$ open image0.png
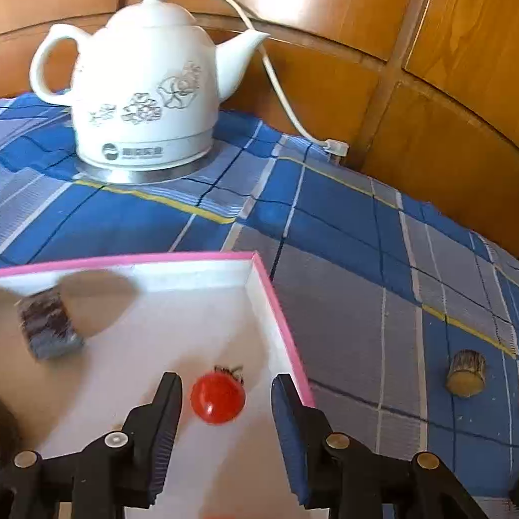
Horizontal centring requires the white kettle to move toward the right.
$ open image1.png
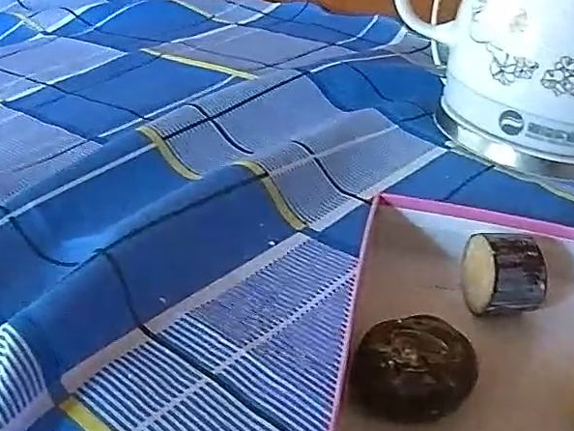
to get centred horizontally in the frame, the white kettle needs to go left.
